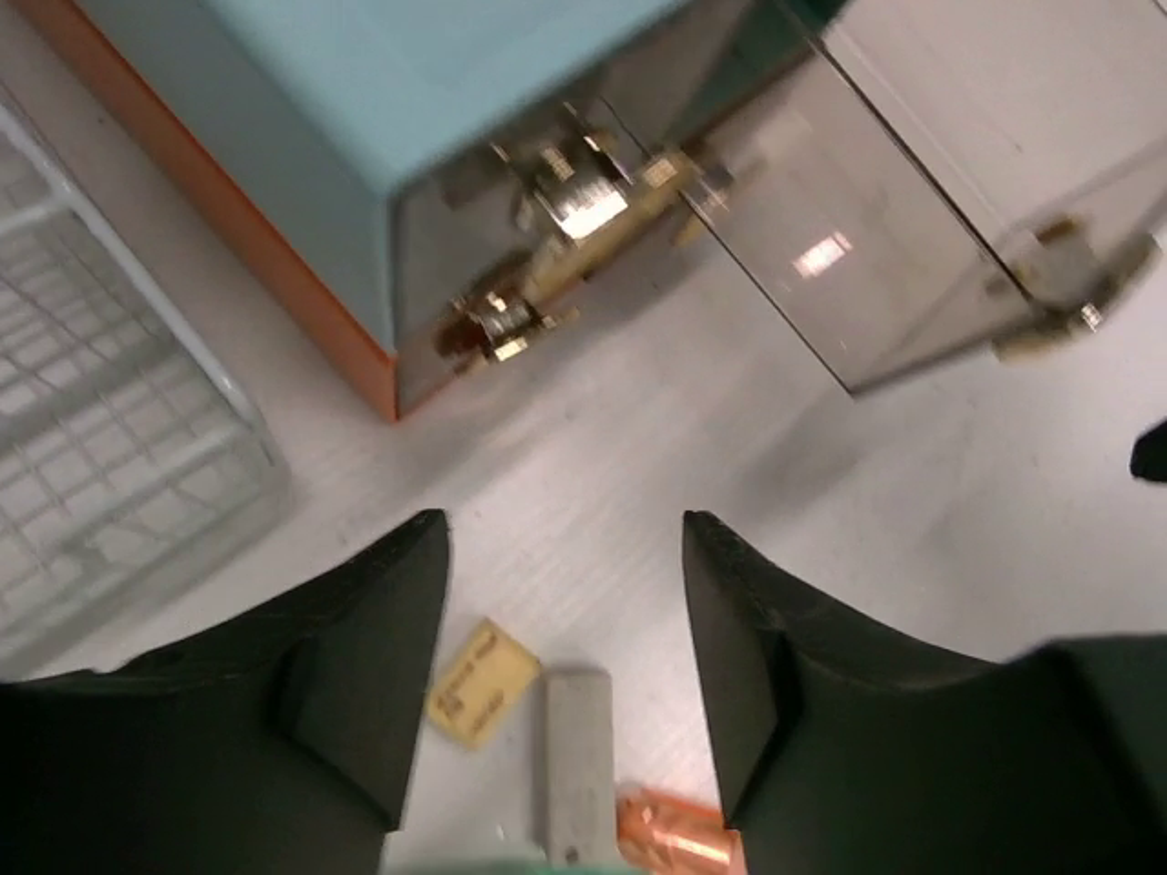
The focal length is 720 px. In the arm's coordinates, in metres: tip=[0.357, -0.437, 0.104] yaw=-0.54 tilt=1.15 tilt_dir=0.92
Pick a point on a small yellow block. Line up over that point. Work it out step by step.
Small yellow block: at (493, 673)
Going straight down, the gripper lands at: (506, 562)
Offset right in the image ≈ -0.005 m
Offset up in the image ≈ -0.034 m
Image right, in the arm's axes = (cos(yaw), sin(yaw)) = (cos(-0.54), sin(-0.54)) = (0.858, -0.514)
Image up, in the arm's axes = (-sin(yaw), cos(yaw)) = (0.514, 0.858)
Move = offset right × image right + offset up × image up = -0.005 × (0.858, -0.514) + (-0.034) × (0.514, 0.858) = (-0.022, -0.027) m
Target = tip + move = (0.357, -0.437) + (-0.022, -0.027) = (0.335, -0.464) m
Distance to move = √((-0.022)² + (-0.027)²) = 0.035 m
Already lined up (within 0.02 m)? 0.035 ≥ 0.02, so no
